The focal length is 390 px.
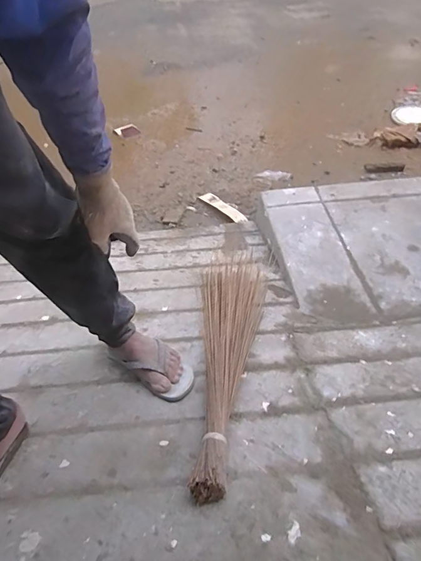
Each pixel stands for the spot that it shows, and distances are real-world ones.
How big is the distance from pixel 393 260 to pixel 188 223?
0.78 m

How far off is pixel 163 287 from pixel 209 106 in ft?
5.48

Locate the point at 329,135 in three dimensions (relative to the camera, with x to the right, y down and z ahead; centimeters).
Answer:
(62.7, -76.6, 207.1)

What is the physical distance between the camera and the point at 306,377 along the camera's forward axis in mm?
790

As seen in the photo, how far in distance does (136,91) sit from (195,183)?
4.134 ft

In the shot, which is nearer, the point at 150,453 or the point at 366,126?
the point at 150,453

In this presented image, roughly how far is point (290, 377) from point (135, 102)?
7.724ft

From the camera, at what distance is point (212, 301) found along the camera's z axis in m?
1.01

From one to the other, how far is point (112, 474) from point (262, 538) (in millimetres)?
251

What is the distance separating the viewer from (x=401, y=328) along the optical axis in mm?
917

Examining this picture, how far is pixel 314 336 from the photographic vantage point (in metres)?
0.91

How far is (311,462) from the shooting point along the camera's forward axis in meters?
0.63

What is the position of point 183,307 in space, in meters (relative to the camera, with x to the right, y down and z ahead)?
(-0.072, 0.072, 1.034)

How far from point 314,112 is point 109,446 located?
2203 millimetres

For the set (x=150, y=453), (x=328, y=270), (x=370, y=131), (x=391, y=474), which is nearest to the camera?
(x=391, y=474)

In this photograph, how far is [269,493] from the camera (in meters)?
0.59

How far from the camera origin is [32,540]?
0.55 meters

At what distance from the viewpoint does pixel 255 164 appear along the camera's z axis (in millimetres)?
1917

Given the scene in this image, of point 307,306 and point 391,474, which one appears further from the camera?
point 307,306

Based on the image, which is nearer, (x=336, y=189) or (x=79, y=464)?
(x=79, y=464)

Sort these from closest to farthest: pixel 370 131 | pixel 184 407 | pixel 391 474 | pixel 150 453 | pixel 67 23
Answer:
pixel 67 23 < pixel 391 474 < pixel 150 453 < pixel 184 407 < pixel 370 131

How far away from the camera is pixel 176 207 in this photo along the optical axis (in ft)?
5.46

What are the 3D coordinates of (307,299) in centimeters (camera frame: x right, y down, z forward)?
(25.6, 5.1, 103.6)
